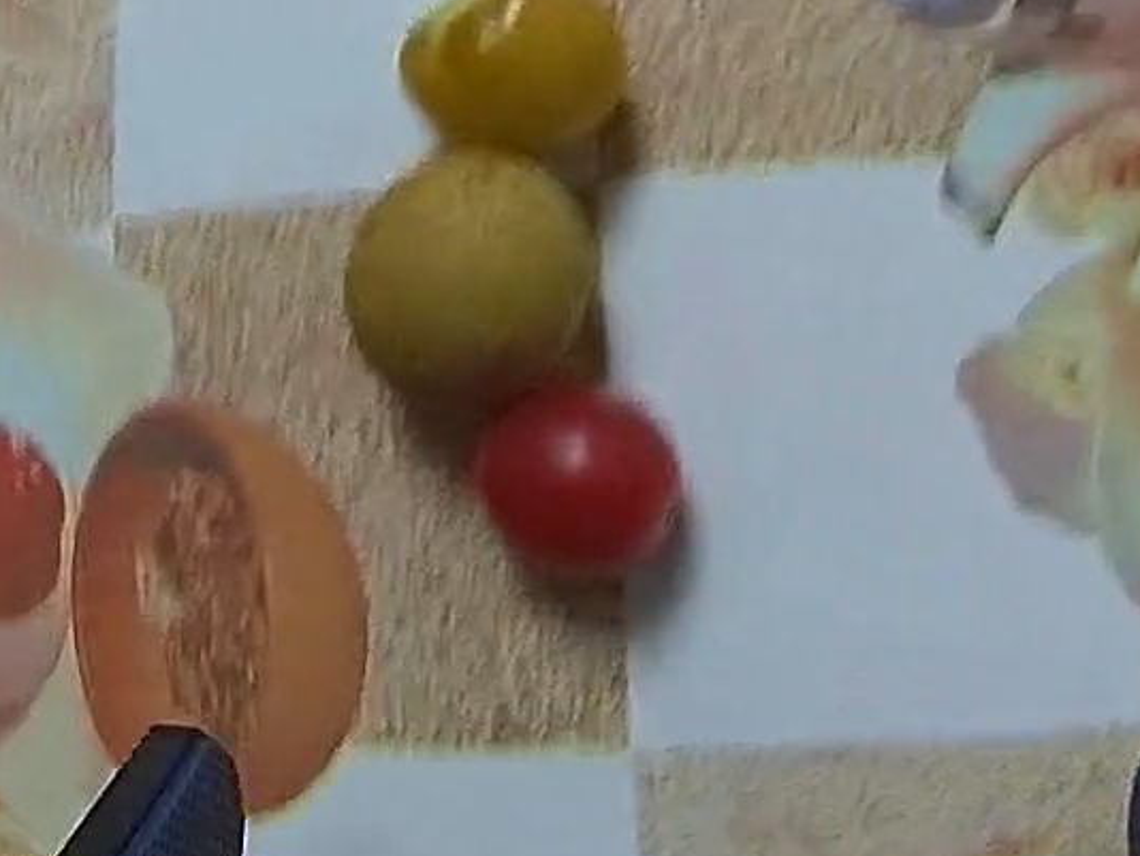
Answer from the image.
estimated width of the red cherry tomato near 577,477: 0.02 m
